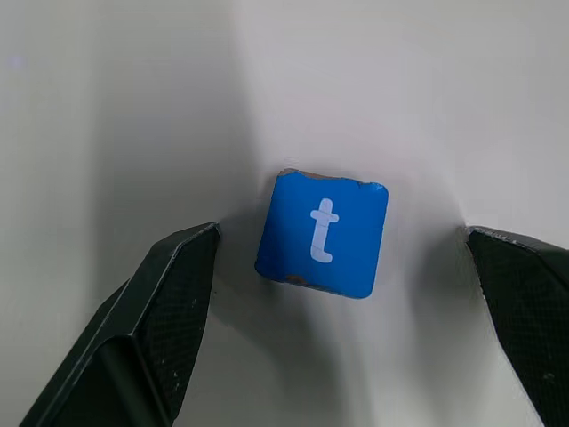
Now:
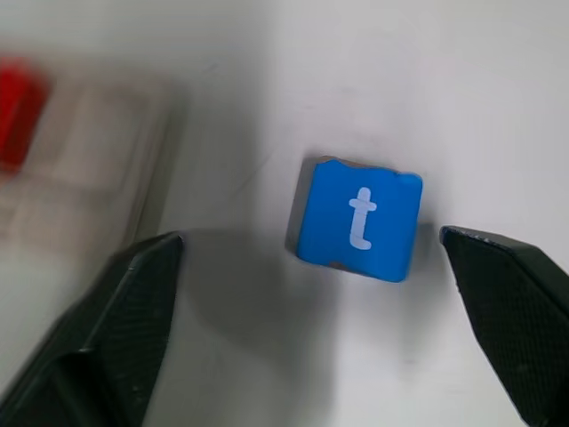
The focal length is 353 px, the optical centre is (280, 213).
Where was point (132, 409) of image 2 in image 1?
on the gripper
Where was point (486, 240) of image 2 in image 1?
on the gripper
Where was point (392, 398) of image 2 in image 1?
out of view
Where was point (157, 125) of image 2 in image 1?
out of view
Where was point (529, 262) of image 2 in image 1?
on the gripper
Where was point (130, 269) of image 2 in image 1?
on the gripper
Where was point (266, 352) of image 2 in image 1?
out of view
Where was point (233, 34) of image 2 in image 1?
out of view
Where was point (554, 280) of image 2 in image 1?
on the gripper
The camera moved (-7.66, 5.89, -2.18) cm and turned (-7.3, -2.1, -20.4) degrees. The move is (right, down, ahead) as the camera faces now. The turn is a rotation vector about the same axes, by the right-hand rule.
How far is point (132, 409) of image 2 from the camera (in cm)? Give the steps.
In image 1: it moves with the camera, so can't triangulate
Estimated depth ≈ 6.5 cm
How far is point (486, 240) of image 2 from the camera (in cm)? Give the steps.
In image 1: it moves with the camera, so can't triangulate
Estimated depth ≈ 8.1 cm
